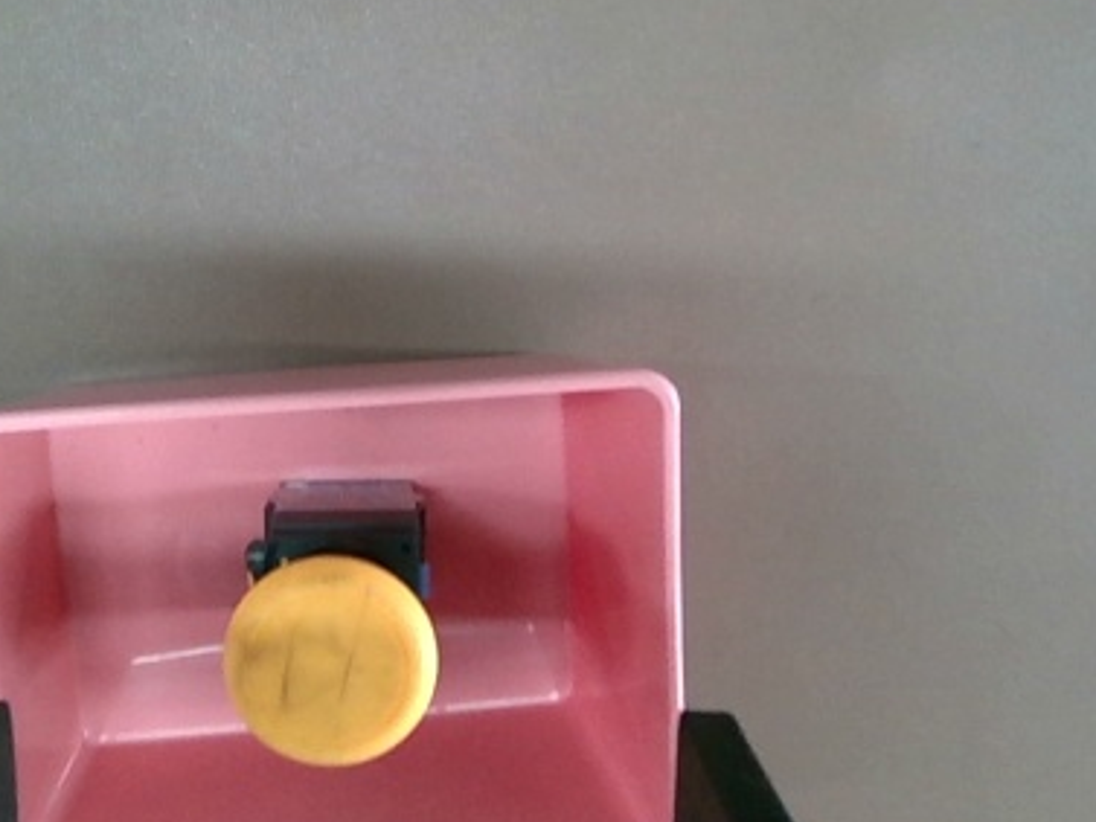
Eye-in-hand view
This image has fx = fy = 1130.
How wide is the yellow button at pixel (327, 657) from the gripper's point of view, in centimetres? Digits only. 3.8
